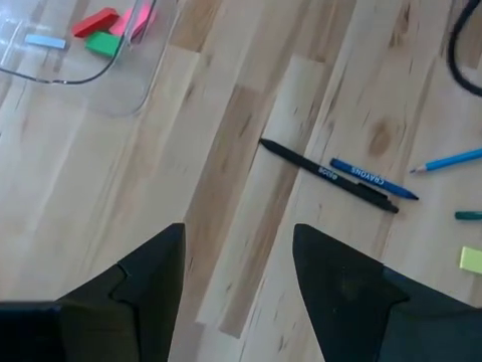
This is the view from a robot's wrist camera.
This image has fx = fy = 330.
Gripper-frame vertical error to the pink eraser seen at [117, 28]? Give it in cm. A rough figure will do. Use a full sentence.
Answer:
The gripper's vertical error to the pink eraser seen at [117, 28], expressed in its own frame, is 9 centimeters up.
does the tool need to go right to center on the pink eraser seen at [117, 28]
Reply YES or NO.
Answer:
NO
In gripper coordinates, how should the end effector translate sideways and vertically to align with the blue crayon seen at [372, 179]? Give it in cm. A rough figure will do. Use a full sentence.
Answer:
The sideways and vertical offset from the gripper's axis to the blue crayon seen at [372, 179] is 14 centimeters to the right and 4 centimeters down.
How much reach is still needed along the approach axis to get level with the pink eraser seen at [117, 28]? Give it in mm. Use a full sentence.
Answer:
Projected onto the approach axis, the distance from the fingertips to the pink eraser seen at [117, 28] comes to 269 millimeters.
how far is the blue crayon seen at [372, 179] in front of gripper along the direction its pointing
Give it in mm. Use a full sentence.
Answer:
Measured along the approach axis, the fingertips are short of the blue crayon seen at [372, 179] by 189 millimeters.
